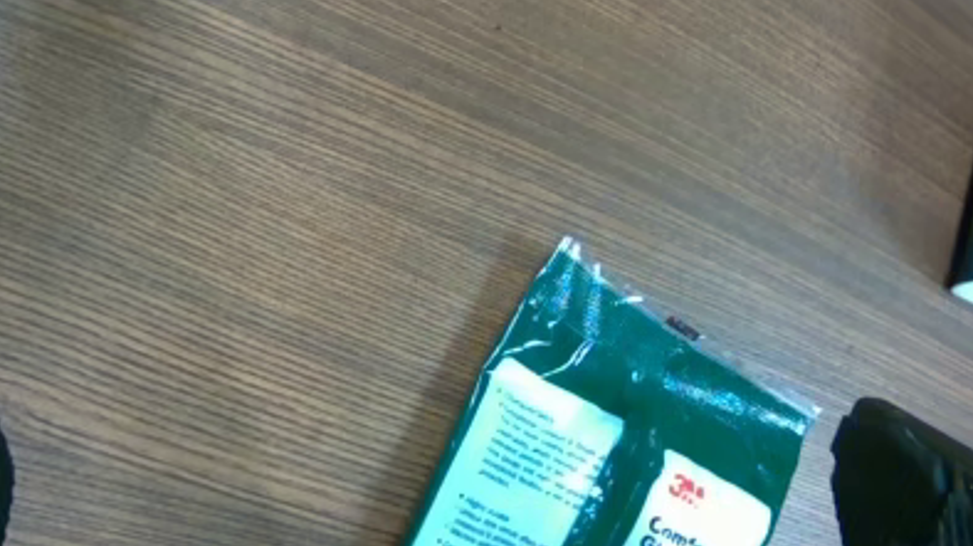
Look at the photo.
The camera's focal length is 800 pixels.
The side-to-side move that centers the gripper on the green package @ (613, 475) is 6.5 cm right.
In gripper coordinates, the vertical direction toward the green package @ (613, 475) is down.
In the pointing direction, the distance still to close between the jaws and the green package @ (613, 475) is 13.0 cm.
